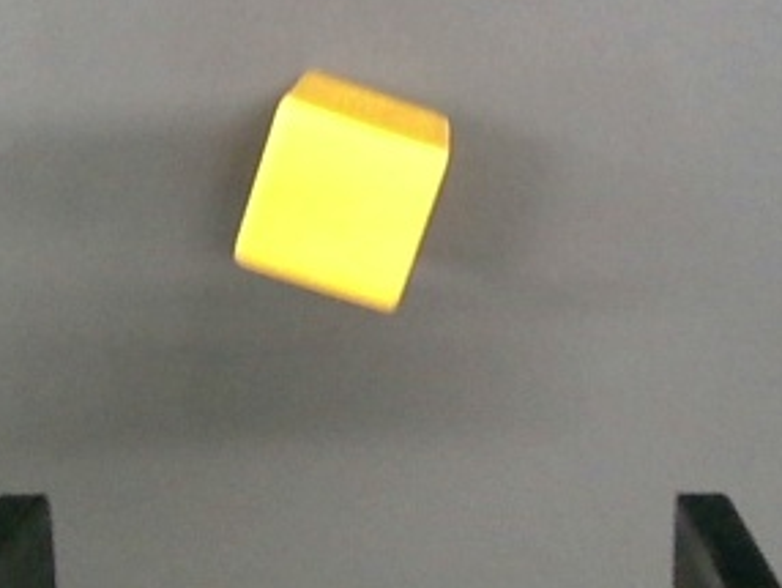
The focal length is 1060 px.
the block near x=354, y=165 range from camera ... 29.4 centimetres.
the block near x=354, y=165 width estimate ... 4.9 centimetres.
